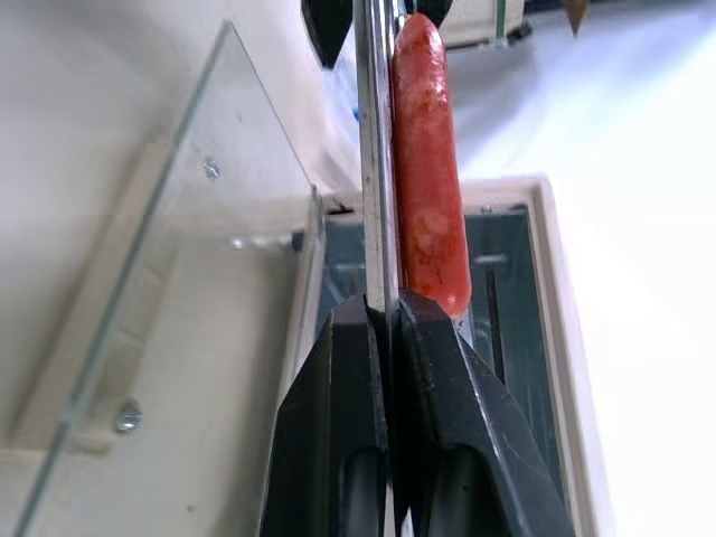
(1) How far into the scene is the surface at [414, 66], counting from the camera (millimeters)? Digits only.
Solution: 121
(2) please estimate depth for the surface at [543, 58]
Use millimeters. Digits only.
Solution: 849
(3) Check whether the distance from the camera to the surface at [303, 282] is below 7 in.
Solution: no
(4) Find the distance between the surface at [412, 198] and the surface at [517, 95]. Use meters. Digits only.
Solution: 0.835
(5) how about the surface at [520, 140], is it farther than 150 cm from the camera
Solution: no
